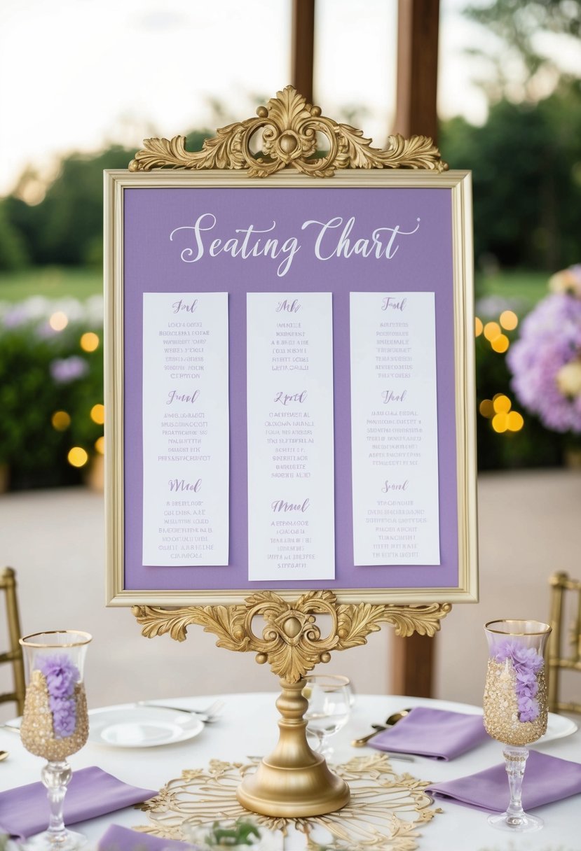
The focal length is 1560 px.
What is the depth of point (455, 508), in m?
1.877
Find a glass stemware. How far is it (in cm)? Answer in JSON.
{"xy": [516, 705], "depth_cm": 173.1}
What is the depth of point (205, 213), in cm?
189.1
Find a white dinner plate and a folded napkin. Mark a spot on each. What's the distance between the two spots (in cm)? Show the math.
White dinner plate: pixel (141, 726), depth ≈ 209.6 cm
Folded napkin: pixel (433, 733), depth ≈ 204.5 cm
Difference in the image plane ≈ 38.6 cm
Depth difference = 209.6 - 204.5 = 5.1 cm
Total distance = √(difference in the image plane² + depth difference²) = √(38.6² + 5.1²) = 38.9 cm
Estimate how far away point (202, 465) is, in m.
1.860
